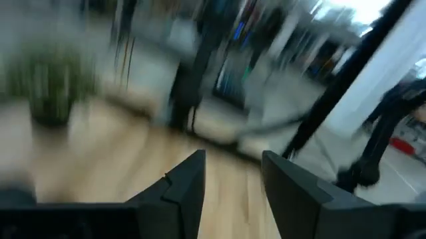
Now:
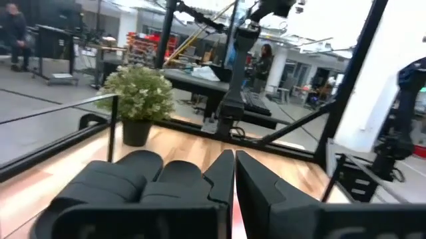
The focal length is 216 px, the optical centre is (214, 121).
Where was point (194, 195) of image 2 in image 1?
on the gripper
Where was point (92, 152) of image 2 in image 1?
out of view
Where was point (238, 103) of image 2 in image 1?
[194, 91]
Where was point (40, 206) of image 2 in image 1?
out of view
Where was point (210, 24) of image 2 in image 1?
out of view
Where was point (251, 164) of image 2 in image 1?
on the gripper
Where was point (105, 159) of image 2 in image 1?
out of view
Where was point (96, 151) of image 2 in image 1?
out of view
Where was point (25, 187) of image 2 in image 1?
out of view
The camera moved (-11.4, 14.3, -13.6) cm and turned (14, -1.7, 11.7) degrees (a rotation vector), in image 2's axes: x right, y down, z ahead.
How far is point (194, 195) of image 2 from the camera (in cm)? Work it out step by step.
Same point in image 1: it moves with the camera, so can't triangulate
Depth ~ 6.1 cm
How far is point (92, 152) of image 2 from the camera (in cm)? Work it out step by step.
Same point in image 1: out of view, so can't triangulate
Depth ~ 52.8 cm
